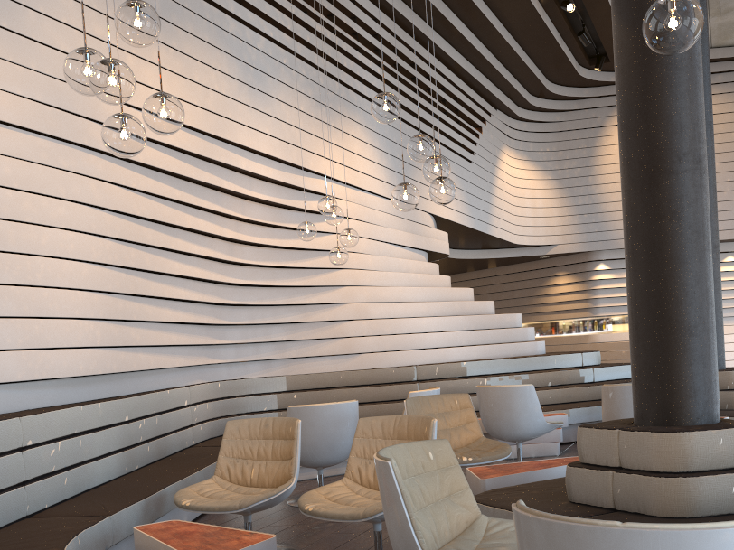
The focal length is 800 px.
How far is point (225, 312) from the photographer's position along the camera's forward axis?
745 centimetres

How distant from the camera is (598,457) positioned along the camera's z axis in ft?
11.6

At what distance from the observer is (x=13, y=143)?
4641 mm

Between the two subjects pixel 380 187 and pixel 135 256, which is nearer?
pixel 135 256

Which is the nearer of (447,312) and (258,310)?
(258,310)

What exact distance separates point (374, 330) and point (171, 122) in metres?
5.49

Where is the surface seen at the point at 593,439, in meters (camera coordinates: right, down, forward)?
(1.04, 0.75, 3.56)

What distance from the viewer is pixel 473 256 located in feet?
51.0

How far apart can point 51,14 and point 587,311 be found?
13.0 metres

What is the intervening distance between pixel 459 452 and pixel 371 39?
577 centimetres

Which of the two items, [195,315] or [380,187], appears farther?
[380,187]

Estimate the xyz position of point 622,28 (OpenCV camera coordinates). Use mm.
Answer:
(1141, -1092, 3700)

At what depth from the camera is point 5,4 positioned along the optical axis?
4.72 meters

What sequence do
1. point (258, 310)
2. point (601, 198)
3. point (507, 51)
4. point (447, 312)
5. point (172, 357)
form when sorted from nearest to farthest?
point (172, 357) → point (258, 310) → point (447, 312) → point (507, 51) → point (601, 198)

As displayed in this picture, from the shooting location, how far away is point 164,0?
6.06 metres

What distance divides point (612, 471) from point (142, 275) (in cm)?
369

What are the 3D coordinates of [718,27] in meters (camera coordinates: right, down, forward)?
(5.94, -4.15, 14.00)

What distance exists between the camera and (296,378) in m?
8.23

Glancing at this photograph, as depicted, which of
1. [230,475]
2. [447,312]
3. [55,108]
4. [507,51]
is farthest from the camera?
[507,51]

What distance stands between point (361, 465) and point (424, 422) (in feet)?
1.46

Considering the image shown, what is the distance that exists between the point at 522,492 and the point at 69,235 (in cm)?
310

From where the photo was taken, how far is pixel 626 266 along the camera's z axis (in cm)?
368

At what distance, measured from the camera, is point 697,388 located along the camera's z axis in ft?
11.3
